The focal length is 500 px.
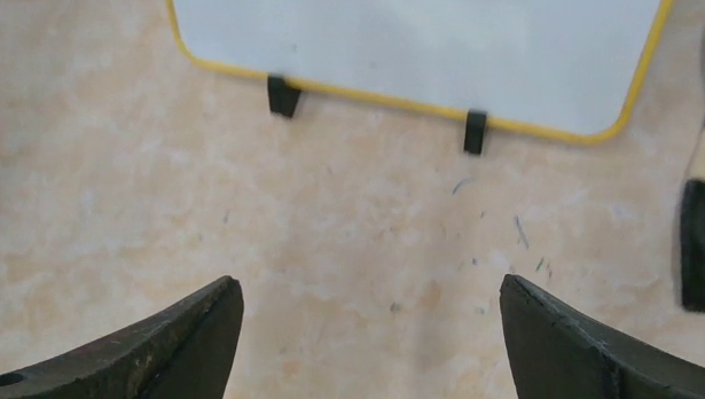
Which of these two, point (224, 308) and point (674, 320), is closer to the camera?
point (224, 308)

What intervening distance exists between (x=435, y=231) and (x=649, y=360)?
27.1cm

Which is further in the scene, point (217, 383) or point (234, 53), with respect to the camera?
point (234, 53)

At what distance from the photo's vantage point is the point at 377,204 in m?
0.374

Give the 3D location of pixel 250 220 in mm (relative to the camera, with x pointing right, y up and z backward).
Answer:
(-79, -17, -395)

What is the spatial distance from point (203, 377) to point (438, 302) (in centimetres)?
24.4

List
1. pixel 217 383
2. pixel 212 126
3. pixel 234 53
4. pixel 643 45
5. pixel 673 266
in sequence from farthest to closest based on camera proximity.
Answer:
pixel 212 126 → pixel 234 53 → pixel 673 266 → pixel 643 45 → pixel 217 383

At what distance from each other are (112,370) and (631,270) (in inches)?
12.76

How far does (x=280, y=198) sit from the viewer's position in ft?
1.298

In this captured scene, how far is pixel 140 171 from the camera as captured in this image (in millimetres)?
438

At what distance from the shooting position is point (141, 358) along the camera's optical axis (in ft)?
0.286

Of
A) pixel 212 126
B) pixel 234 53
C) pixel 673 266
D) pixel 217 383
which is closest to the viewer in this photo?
pixel 217 383

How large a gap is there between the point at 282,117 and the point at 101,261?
190 millimetres

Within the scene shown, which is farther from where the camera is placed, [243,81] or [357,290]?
[243,81]

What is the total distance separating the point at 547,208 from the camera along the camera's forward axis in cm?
34.2

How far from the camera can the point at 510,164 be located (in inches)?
14.12

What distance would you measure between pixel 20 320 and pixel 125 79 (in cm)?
22.8

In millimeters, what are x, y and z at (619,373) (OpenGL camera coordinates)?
(44, -29, -77)

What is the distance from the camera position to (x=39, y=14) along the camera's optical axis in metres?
0.538

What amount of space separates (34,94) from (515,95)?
0.451 m

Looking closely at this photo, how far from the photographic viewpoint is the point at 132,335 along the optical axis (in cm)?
9.9

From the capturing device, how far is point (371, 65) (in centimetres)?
35.8

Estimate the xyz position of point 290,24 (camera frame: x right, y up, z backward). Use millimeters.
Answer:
(-44, 127, -368)
